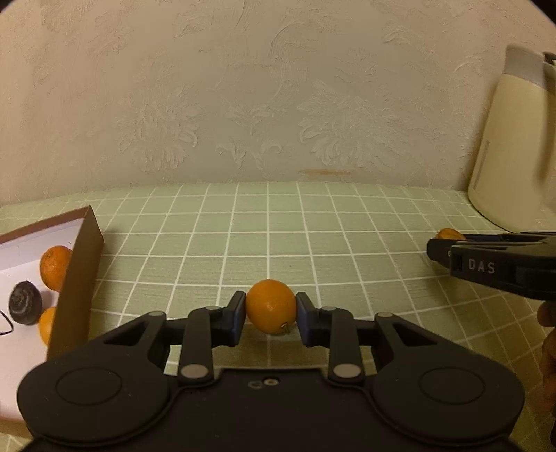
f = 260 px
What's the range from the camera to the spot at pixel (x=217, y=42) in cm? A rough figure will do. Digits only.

25

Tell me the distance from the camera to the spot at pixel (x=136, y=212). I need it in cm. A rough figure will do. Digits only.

28

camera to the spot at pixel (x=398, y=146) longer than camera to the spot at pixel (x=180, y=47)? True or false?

True.

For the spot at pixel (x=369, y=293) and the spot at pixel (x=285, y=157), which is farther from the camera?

spot at pixel (x=285, y=157)

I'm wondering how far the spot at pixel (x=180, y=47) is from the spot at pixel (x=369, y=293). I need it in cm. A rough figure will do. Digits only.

35

